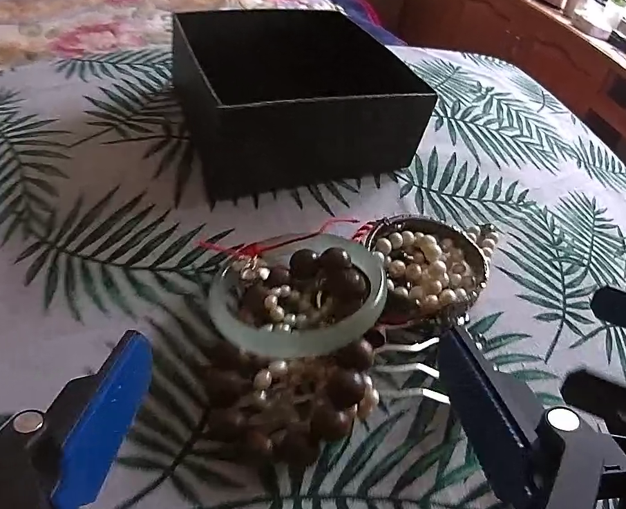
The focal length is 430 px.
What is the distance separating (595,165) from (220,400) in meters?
0.381

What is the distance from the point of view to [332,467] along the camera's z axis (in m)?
0.142

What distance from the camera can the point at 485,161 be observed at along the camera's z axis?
0.289 meters

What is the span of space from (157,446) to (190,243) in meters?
0.095

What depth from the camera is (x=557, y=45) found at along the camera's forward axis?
1.105m

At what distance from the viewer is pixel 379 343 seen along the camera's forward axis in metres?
0.162

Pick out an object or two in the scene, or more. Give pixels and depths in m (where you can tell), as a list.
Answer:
- open black box [296,110]: 0.187 m
- pale green jade bangle [296,303]

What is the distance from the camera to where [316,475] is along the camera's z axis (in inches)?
5.49

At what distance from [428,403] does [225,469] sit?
85 mm

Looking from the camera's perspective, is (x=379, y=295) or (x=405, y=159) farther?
(x=405, y=159)

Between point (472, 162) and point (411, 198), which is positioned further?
point (472, 162)

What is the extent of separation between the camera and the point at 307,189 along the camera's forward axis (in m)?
0.232

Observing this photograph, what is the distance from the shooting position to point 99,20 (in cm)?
95.5

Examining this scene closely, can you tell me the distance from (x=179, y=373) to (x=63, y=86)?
23.7 centimetres

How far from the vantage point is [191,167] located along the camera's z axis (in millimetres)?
226

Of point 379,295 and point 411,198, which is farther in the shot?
point 411,198

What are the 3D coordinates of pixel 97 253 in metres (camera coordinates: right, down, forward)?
(-0.099, 0.001, 0.178)

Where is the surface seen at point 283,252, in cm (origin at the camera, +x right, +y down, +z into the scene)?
(-1.4, -0.1, 19.9)
